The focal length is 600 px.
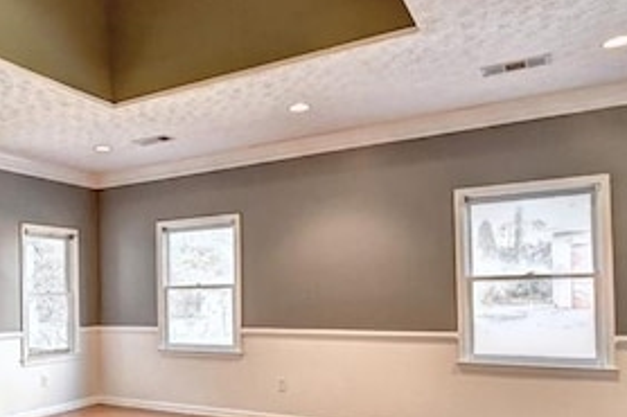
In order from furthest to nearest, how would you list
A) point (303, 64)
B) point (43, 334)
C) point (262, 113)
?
point (43, 334) → point (262, 113) → point (303, 64)

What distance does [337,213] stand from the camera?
5.78 metres

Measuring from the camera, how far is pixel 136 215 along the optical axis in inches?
262

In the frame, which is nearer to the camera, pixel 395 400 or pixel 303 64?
pixel 303 64

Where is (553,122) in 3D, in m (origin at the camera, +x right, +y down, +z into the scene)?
(1.73, -0.60, 5.25)

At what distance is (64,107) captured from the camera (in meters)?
4.44

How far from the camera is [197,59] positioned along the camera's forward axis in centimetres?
433

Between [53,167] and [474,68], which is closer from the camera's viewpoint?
[474,68]

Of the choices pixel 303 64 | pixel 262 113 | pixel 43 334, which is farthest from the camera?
pixel 43 334

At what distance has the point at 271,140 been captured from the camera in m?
5.96

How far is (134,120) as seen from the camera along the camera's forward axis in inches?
195

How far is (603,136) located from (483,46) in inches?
61.0

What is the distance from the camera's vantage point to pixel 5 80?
381cm

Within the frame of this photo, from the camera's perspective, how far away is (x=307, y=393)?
566 centimetres

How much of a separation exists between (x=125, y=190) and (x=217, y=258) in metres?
1.46

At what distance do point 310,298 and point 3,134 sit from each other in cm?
319

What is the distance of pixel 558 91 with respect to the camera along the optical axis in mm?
5172

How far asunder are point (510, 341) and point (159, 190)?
12.4 ft

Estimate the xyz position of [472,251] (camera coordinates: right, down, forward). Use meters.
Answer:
(1.23, 0.39, 5.34)

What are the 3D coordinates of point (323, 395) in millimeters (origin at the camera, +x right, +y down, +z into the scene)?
(63, 1772, 5600)

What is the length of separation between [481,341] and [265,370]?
6.50 feet

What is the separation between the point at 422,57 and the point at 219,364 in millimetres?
3537

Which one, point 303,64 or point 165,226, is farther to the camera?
point 165,226
